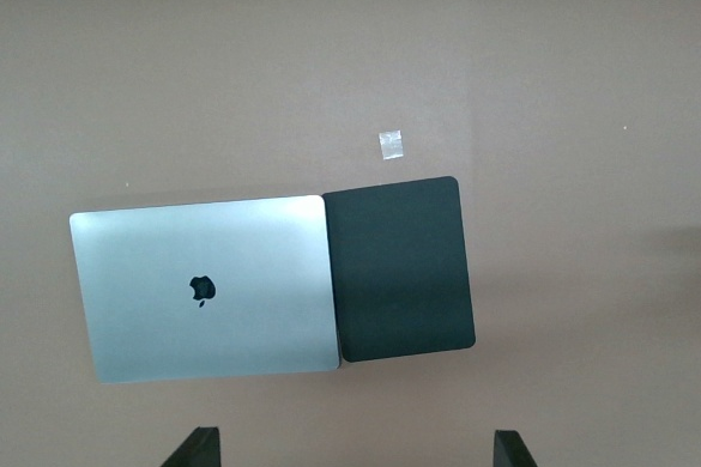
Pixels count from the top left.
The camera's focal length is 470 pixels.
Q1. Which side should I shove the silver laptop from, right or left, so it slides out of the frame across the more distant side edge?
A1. Left.

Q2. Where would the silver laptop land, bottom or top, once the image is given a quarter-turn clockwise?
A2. Top.

